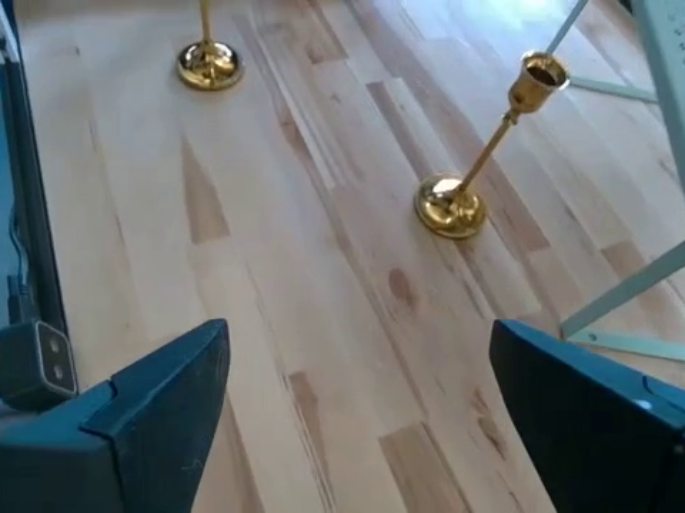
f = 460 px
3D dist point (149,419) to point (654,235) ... 51.0 centimeters
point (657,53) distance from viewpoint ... 33.6 centimeters
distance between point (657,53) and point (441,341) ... 26.0 centimeters
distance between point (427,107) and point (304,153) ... 14.7 centimeters
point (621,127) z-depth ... 51.8 centimeters
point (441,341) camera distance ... 36.9 centimeters
